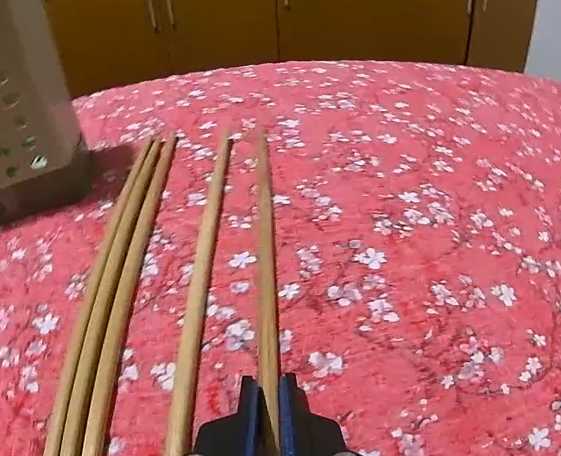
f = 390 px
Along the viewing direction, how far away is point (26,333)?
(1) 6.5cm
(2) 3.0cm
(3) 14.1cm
(3) 14.1cm

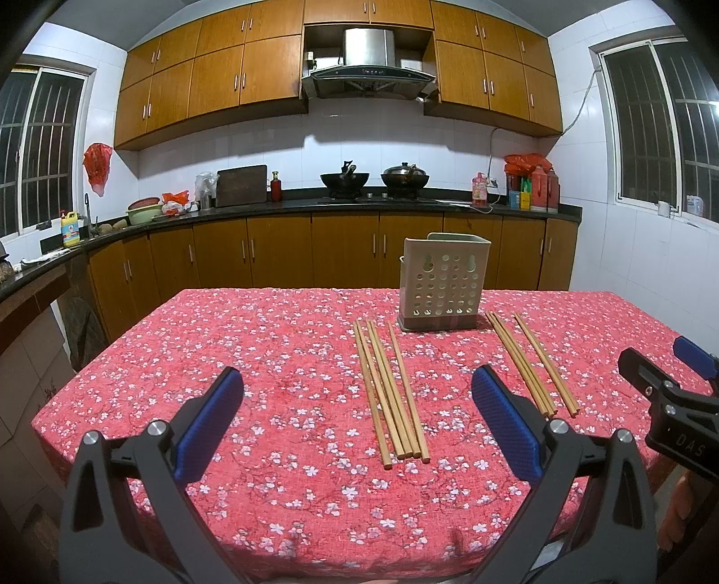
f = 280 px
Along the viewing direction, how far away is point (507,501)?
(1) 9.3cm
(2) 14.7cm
(2) 14.7cm

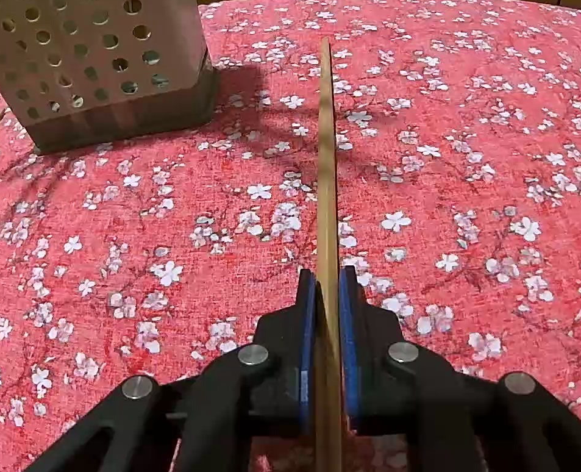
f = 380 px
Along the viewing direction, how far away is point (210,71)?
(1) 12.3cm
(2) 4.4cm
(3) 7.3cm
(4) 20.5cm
(4) 20.5cm

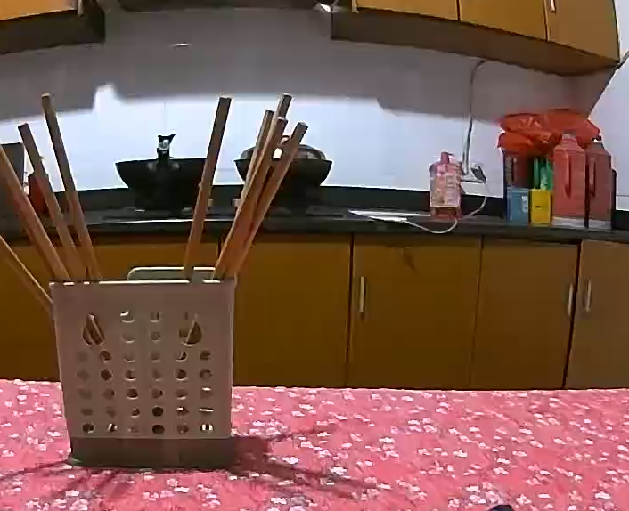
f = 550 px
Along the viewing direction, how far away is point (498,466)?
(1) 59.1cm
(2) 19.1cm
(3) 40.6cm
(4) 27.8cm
(3) 40.6cm

